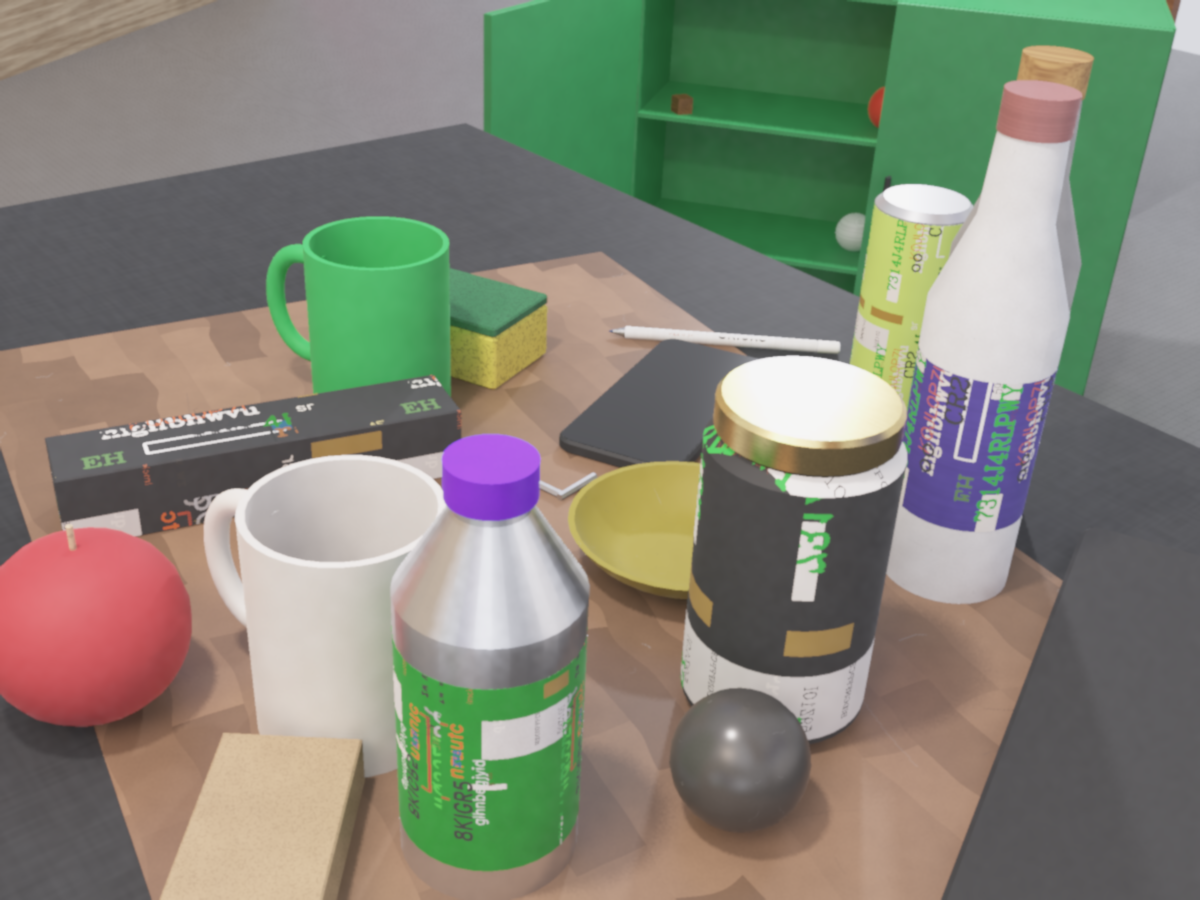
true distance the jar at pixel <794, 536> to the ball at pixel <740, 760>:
81 millimetres.
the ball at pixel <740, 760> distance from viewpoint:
465 millimetres.
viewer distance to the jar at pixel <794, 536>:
477 millimetres.
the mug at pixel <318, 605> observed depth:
468 millimetres.
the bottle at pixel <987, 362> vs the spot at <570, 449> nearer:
The bottle at pixel <987, 362>.
